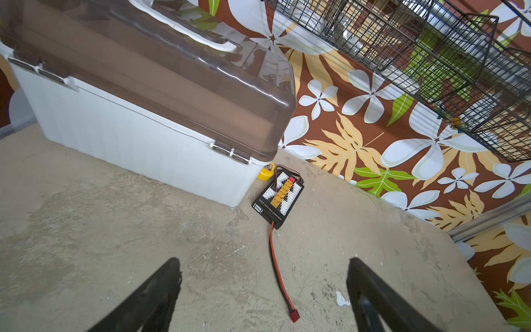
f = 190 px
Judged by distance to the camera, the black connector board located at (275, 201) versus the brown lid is farther.
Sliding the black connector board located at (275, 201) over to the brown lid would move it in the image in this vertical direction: up.
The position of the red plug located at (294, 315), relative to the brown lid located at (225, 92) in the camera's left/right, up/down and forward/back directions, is 0.09 m to the right, 0.28 m down and 0.06 m forward.
